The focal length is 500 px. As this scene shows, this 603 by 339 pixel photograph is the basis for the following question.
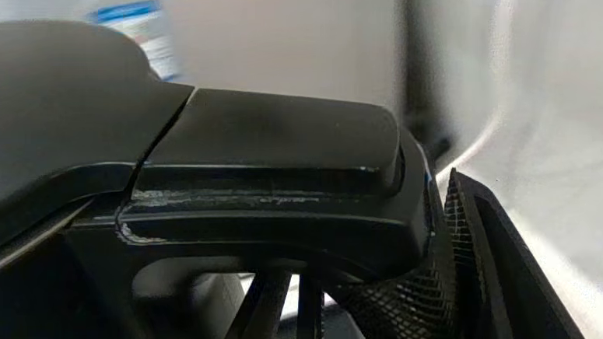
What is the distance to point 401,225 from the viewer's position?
0.079m

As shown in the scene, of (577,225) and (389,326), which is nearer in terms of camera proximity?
(389,326)

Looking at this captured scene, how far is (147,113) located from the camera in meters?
0.100

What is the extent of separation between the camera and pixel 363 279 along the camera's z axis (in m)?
0.086

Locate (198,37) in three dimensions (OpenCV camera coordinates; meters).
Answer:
(-0.082, -0.107, 0.434)

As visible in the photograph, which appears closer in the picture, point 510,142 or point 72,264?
point 72,264

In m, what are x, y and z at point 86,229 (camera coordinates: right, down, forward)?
(-0.035, 0.010, 0.086)

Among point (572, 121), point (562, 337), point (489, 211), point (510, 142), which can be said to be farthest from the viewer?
point (510, 142)

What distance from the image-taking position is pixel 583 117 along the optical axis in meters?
0.339

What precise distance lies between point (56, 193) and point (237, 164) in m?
0.031

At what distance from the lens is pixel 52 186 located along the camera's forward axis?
0.283 ft

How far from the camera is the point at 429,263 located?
0.282ft

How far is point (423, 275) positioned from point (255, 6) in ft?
1.290

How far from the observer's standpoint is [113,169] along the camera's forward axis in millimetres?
87

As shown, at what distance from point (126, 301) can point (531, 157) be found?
38.6 centimetres

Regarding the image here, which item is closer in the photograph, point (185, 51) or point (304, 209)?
point (304, 209)

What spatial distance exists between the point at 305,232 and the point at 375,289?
0.017 m

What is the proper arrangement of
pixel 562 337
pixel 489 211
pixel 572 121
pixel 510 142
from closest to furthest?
pixel 562 337 → pixel 489 211 → pixel 572 121 → pixel 510 142

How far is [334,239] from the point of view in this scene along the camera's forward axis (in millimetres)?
82

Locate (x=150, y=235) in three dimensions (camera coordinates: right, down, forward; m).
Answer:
(-0.025, 0.011, 0.087)

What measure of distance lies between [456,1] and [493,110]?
0.111 meters

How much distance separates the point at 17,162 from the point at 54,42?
0.050 metres

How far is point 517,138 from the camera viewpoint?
420mm
